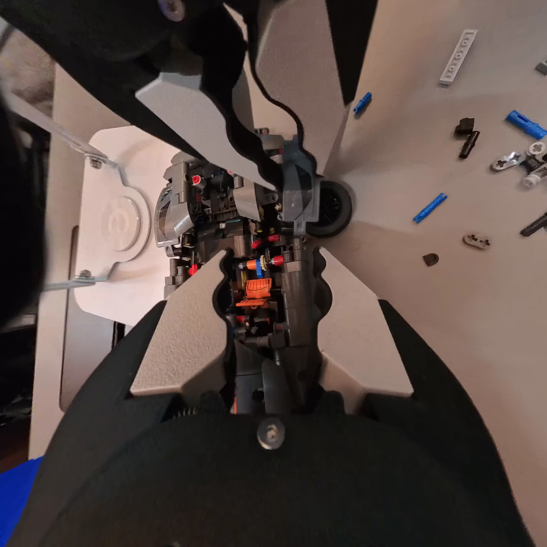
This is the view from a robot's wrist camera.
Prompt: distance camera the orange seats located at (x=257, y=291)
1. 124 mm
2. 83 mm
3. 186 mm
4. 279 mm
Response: 3

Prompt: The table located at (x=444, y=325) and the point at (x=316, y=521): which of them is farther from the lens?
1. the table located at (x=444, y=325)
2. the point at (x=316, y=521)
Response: 1

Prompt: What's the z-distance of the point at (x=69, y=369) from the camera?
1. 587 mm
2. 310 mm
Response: 2

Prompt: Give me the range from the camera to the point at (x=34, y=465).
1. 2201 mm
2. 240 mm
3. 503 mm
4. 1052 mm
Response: 2

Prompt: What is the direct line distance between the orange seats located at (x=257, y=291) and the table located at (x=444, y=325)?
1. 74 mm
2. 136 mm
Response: 2

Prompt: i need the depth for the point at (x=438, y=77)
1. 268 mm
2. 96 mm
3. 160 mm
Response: 3

